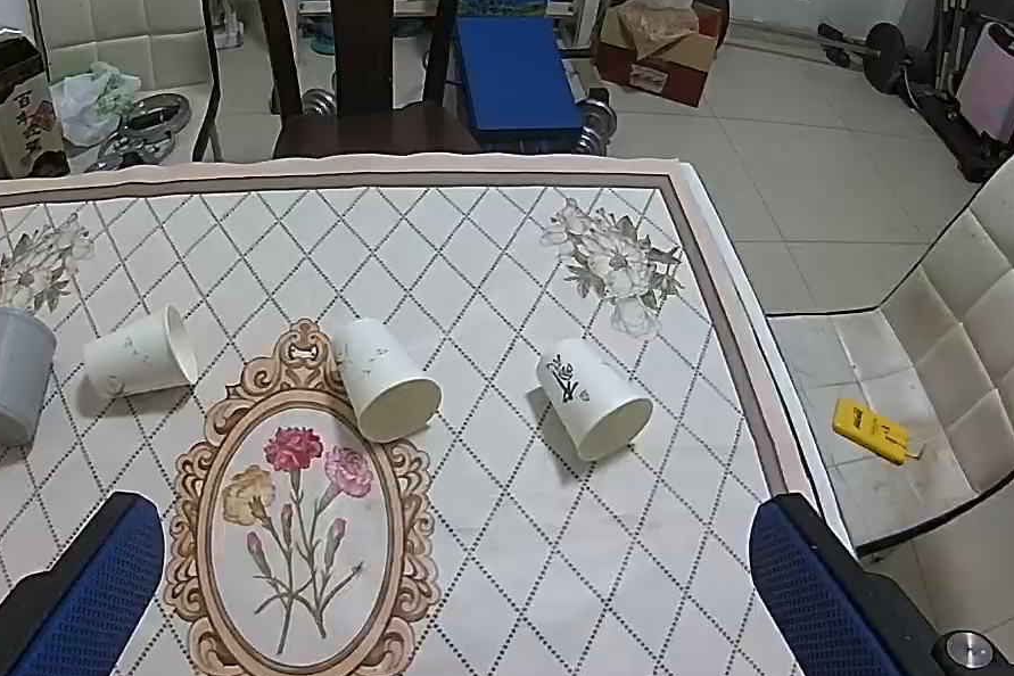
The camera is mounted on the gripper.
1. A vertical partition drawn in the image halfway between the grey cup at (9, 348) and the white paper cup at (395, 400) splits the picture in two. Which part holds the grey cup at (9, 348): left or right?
left
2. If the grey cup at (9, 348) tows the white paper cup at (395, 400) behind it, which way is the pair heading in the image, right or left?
left
